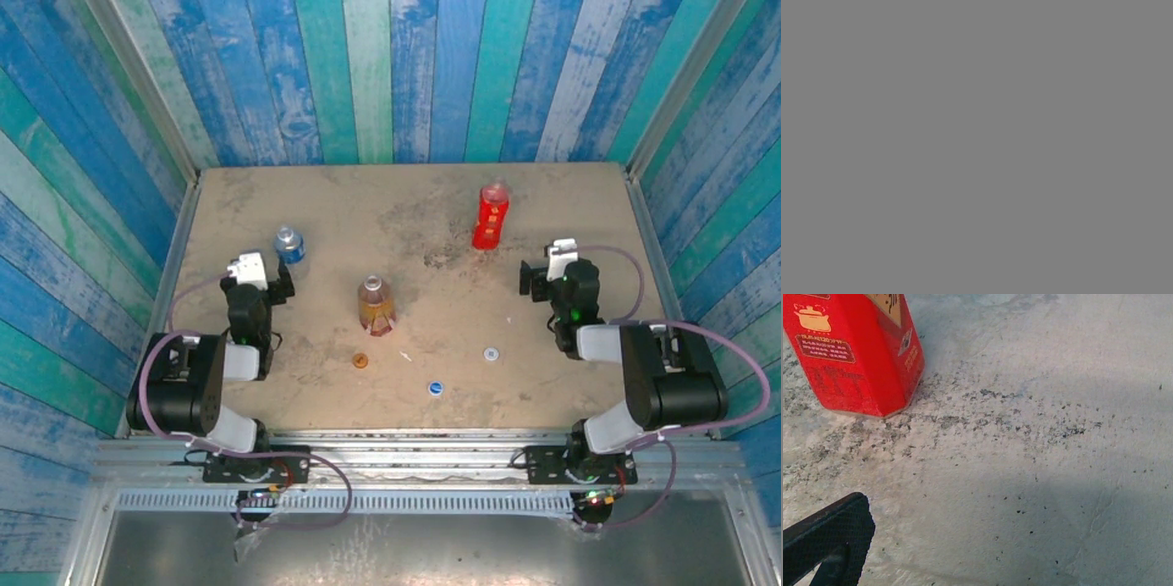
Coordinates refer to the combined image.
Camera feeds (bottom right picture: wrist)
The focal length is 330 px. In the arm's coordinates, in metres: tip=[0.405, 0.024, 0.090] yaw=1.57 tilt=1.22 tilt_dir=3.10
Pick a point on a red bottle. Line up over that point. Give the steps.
Red bottle: at (837, 302)
Spot straight below the gripper: (1013, 581)
Gap right in the picture ≈ -0.088 m
Gap up in the picture ≈ 0.090 m
Picture right, in the arm's axes = (cos(yaw), sin(yaw)) = (cos(1.57), sin(1.57)) = (0.001, 1.000)
Picture up, in the arm's axes = (-sin(yaw), cos(yaw)) = (-1.000, 0.001)
Move = gap right · picture right + gap up · picture up = -0.088 · (0.001, 1.000) + 0.090 · (-1.000, 0.001) = (-0.090, -0.088) m
Target = tip + move = (0.405, 0.024) + (-0.090, -0.088) = (0.315, -0.064) m
Distance to move = √((-0.090)² + (-0.088)²) = 0.126 m
Lined up before the move (within 0.02 m)? 0.126 ≥ 0.02, so no
